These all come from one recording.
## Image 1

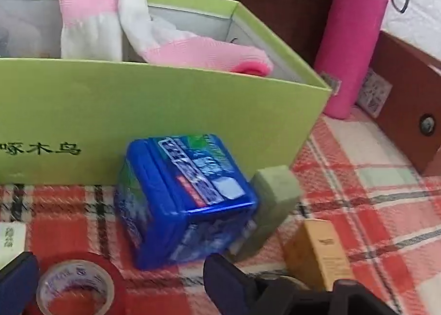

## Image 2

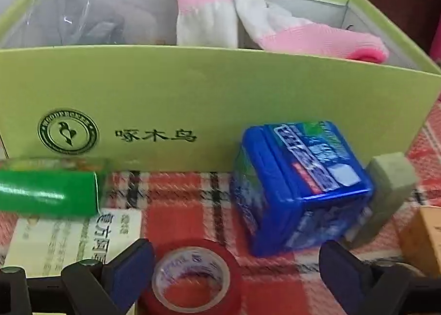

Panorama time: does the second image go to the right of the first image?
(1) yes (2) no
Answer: 2
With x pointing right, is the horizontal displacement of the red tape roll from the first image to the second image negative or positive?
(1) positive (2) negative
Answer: 1
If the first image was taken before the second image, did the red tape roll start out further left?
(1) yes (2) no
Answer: 1
